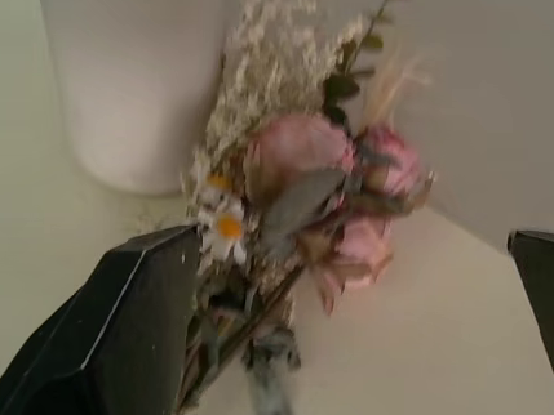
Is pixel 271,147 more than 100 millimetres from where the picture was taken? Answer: Yes.
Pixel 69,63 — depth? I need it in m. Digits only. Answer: 0.211
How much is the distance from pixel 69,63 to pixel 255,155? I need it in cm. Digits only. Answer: 9.0
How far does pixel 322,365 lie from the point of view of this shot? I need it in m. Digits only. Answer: 0.232
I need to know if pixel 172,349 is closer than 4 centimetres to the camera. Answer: No.
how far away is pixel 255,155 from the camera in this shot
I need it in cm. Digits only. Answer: 18.4
